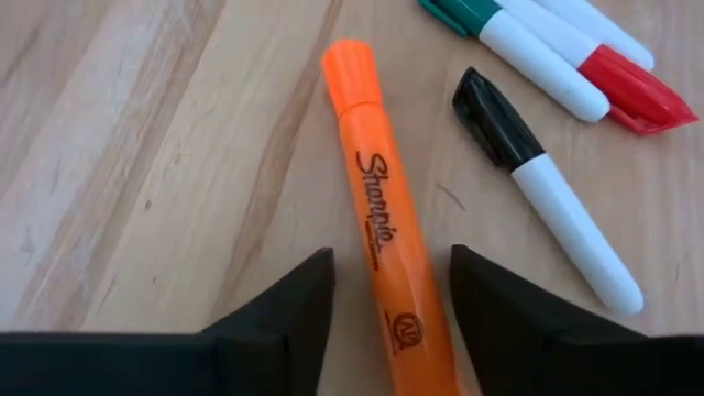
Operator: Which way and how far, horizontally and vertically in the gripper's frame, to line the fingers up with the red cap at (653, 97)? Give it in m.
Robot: 0.074 m to the right, 0.048 m up.
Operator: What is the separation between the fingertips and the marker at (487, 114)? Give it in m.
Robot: roughly 0.051 m
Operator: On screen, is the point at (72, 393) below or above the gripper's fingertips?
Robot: Below.
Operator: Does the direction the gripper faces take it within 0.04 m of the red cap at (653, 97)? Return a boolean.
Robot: false
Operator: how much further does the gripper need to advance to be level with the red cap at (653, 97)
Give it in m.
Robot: Approximately 0.007 m.
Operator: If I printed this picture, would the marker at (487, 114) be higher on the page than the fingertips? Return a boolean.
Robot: True.
